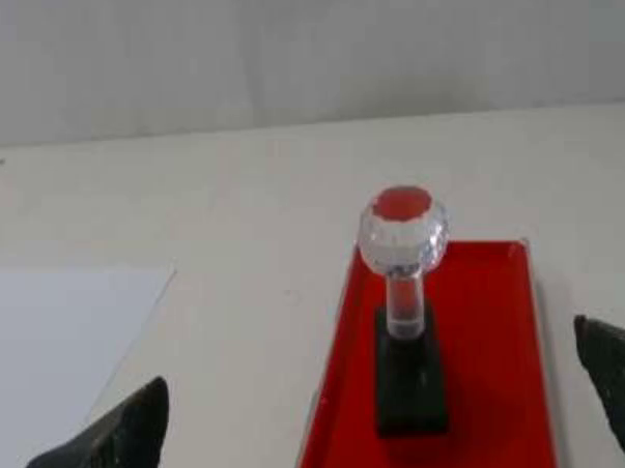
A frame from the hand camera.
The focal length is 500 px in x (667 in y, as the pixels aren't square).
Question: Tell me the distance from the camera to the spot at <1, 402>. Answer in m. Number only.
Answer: 0.242

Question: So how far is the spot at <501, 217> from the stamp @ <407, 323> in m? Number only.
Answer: 0.127

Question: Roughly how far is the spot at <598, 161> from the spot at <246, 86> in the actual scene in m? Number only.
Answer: 0.257

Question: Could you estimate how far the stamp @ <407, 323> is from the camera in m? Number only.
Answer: 0.184

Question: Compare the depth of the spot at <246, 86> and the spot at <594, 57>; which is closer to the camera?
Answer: spot at <594, 57>

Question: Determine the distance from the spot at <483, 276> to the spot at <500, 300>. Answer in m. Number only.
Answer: 0.016

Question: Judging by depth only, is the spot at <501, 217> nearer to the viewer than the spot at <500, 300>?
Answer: no

